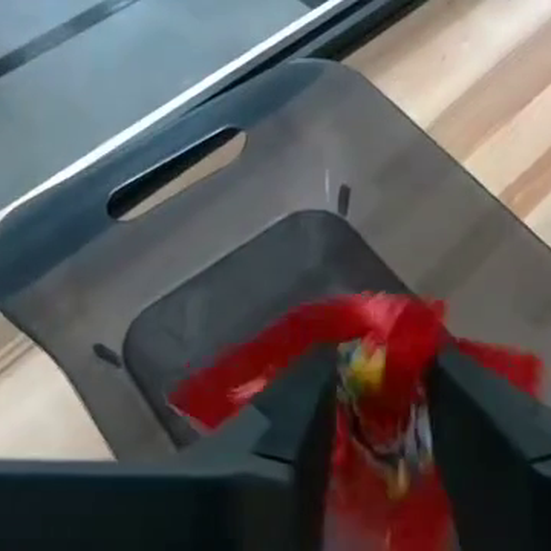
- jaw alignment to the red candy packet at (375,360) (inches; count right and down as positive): [-0.1, -0.3]
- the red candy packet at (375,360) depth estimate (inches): 3.9
